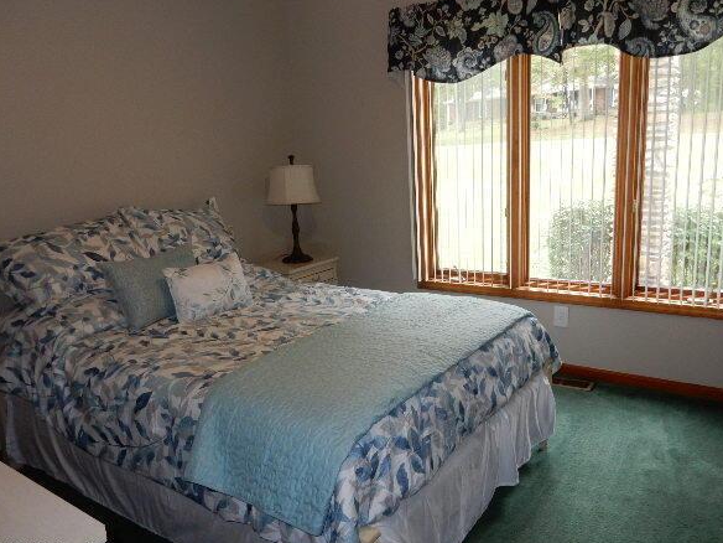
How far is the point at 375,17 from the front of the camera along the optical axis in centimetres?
384

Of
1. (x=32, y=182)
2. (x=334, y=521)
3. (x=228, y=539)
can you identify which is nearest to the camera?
(x=334, y=521)

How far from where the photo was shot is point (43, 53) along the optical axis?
9.53 ft

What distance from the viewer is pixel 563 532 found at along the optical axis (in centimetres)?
217

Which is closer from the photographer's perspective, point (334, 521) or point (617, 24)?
point (334, 521)

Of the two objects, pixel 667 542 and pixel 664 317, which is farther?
pixel 664 317

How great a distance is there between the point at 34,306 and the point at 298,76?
2.52 m

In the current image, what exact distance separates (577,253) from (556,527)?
174 centimetres

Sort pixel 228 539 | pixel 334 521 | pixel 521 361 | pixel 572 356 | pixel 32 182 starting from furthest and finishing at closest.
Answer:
pixel 572 356, pixel 32 182, pixel 521 361, pixel 228 539, pixel 334 521

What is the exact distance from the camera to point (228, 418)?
1.81m

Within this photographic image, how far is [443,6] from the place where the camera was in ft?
11.4

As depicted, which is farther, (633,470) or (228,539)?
(633,470)

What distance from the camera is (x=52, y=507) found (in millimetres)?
1274

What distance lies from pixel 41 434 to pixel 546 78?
314 cm

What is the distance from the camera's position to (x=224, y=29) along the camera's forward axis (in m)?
3.81

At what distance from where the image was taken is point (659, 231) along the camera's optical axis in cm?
318

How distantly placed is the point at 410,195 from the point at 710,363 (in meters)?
2.01

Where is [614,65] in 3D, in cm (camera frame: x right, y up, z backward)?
(135, 110, -313)

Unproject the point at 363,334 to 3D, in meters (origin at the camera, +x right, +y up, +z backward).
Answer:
(0.01, -0.25, -2.35)

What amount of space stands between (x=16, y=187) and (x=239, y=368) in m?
1.62

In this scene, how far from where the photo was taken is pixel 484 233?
3.75 metres

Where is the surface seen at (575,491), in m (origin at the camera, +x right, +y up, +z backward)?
(0.89, -0.91, -2.42)

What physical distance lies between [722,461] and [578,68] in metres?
2.10
